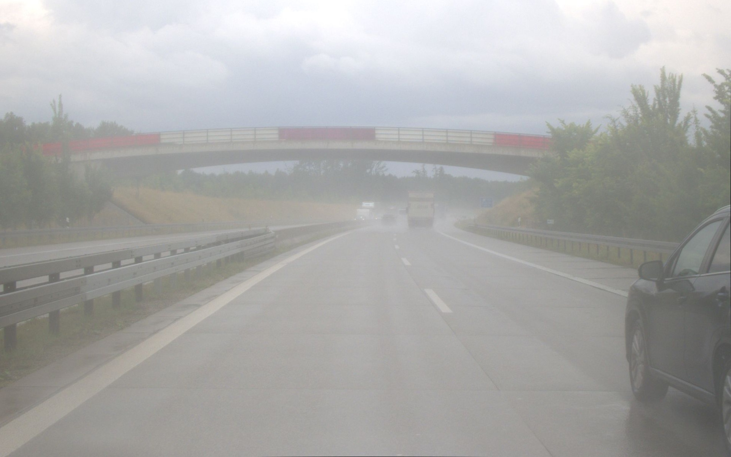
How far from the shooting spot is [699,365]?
885 cm

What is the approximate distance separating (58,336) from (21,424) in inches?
247

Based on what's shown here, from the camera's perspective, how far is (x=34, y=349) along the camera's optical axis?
1434 centimetres

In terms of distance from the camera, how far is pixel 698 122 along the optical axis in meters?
50.8

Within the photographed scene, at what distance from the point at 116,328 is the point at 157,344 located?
7.74 ft

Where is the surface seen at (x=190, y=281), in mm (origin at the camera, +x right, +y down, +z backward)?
(-3477, 1148, -26304)

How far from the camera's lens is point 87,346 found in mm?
14606

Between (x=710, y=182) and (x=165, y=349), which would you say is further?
(x=710, y=182)

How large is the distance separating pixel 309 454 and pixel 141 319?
10717mm

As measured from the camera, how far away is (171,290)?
23.8 meters

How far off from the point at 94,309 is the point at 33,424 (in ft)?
37.9

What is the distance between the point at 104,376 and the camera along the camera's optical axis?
11.8 metres

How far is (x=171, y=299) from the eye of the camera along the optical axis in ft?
74.1

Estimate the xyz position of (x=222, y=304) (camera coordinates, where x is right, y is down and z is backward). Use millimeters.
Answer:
(-2263, 1299, -21082)

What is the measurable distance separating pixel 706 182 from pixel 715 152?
123cm

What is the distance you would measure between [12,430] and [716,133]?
34.9 meters

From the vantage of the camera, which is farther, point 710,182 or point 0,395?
point 710,182

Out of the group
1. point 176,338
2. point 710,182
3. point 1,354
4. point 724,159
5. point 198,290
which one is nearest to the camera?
point 1,354

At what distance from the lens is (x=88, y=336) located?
1573cm

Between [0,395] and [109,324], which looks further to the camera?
[109,324]

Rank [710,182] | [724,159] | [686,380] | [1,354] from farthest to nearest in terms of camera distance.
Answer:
[710,182]
[724,159]
[1,354]
[686,380]

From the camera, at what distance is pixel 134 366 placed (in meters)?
12.6

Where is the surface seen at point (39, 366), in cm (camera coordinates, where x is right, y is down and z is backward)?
(-310, 136, -1249)
